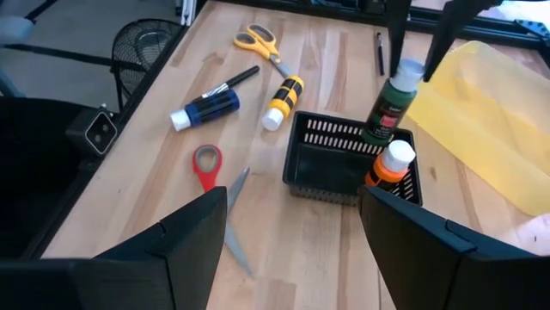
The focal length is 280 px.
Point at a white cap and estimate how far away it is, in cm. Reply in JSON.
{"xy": [409, 73], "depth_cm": 25.7}
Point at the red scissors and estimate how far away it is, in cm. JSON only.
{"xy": [207, 172], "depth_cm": 36.1}
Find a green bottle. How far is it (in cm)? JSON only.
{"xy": [400, 89], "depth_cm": 26.8}
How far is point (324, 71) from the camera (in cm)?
50.3
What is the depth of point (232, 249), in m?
0.310
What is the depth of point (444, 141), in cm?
41.3
